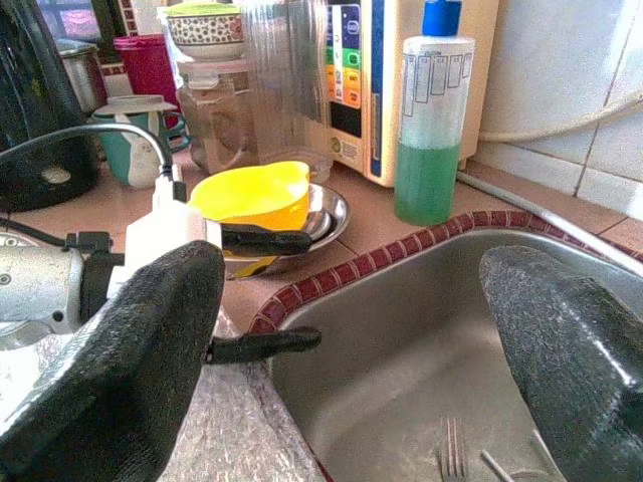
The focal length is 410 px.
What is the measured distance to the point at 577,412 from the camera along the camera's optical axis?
0.215 ft

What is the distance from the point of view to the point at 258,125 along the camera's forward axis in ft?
1.606

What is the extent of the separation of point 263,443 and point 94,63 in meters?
0.685

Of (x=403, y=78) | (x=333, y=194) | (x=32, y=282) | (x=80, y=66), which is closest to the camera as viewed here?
(x=32, y=282)

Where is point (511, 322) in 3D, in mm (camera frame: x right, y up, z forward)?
(41, -18, 85)

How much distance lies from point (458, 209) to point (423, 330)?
13.7 centimetres

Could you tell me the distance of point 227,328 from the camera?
0.915 ft

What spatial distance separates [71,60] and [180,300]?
2.340 ft

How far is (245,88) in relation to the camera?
1.578 ft

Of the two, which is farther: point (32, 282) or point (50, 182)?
point (50, 182)

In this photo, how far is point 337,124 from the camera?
18.91 inches

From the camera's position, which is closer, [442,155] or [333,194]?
[442,155]

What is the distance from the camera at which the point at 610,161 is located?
1.326 feet

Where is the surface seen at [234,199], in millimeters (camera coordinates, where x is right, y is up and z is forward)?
(-83, 35, 389)

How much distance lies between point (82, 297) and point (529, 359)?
0.727 ft

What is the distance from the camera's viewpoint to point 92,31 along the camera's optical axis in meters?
0.827

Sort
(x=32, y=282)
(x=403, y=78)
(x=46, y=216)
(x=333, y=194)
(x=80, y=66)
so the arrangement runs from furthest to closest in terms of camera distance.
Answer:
1. (x=80, y=66)
2. (x=46, y=216)
3. (x=333, y=194)
4. (x=403, y=78)
5. (x=32, y=282)

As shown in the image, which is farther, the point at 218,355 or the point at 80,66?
the point at 80,66

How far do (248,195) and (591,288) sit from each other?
35.5cm

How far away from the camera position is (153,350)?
6.3 centimetres

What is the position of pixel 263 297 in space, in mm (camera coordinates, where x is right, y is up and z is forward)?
(-46, -50, 326)

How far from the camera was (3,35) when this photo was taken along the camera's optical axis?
39.6 centimetres

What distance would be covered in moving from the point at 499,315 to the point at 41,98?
0.514 meters
